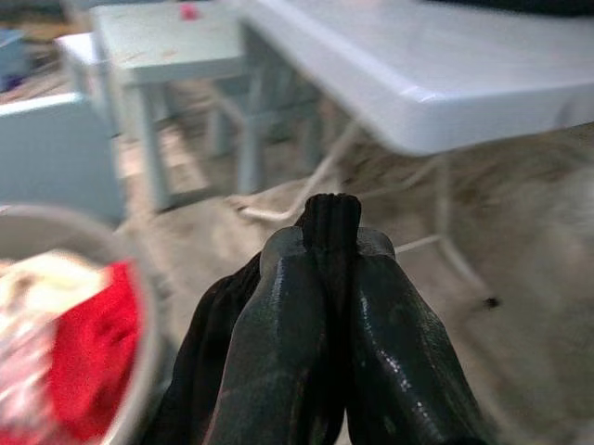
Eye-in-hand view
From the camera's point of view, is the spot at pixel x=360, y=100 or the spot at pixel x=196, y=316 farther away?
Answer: the spot at pixel x=360, y=100
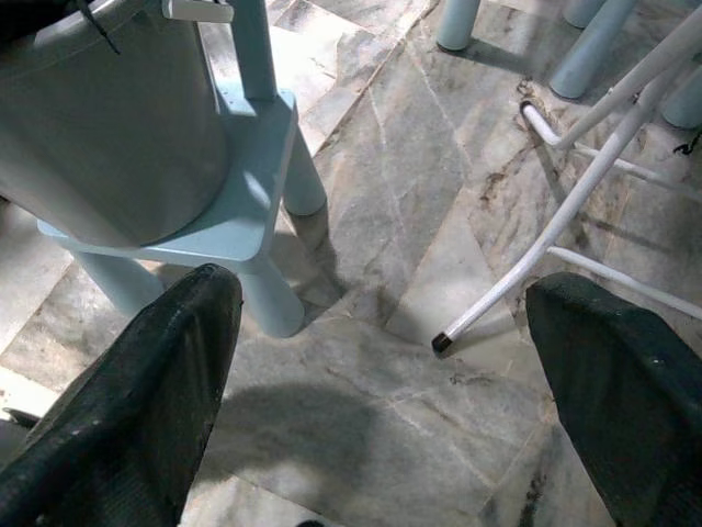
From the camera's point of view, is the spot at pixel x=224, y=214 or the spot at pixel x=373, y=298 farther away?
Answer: the spot at pixel x=373, y=298
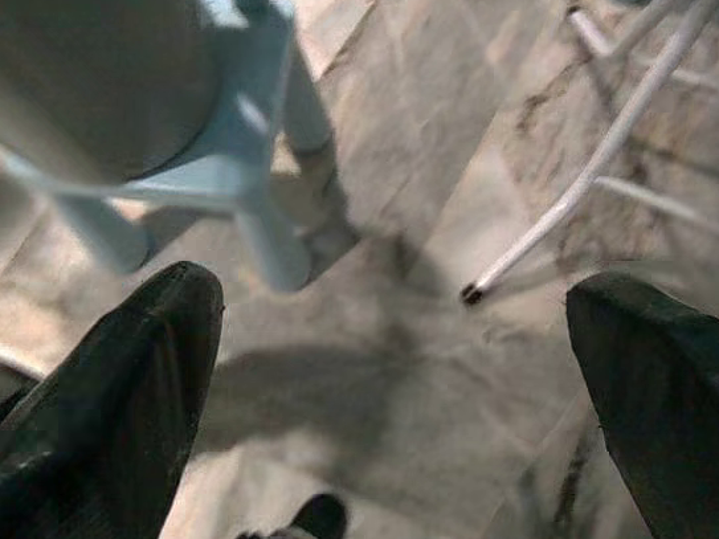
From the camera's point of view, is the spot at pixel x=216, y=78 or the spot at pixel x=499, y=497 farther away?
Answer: the spot at pixel x=499, y=497
